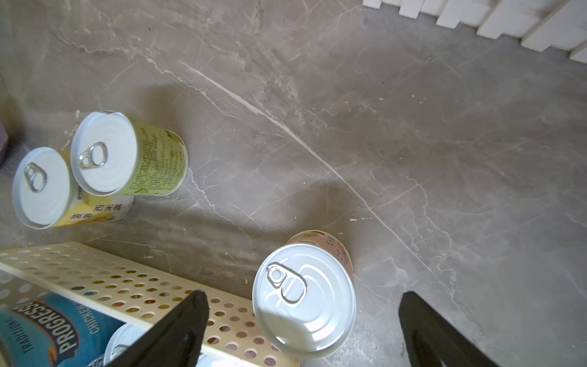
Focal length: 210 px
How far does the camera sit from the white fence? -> Approx. 163 mm.
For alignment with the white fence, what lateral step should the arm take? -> Right by 186 mm.
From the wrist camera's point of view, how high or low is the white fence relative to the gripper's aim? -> Up by 126 mm.
